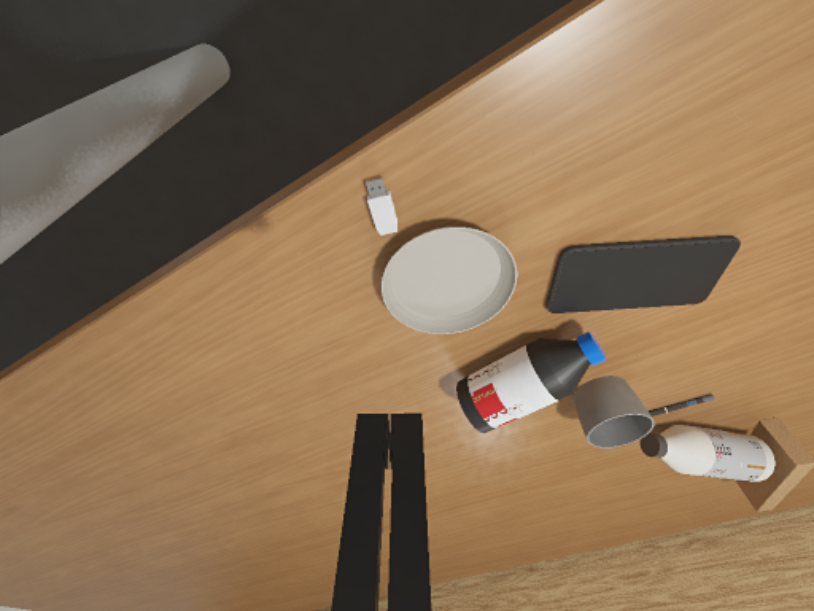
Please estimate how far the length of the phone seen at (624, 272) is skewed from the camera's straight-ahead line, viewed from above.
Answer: approx. 89°
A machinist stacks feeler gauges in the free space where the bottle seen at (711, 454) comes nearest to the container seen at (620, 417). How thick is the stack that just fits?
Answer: approx. 70mm
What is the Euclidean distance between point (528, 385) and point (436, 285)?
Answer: approx. 131mm
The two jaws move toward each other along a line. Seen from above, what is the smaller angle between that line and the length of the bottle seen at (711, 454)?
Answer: approx. 18°
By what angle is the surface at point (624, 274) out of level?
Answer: approx. 0°
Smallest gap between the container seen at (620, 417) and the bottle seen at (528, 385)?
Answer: approx. 64mm
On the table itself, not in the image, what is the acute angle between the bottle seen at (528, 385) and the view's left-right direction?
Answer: approx. 40°
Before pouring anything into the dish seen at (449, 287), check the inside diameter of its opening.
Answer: approx. 110mm
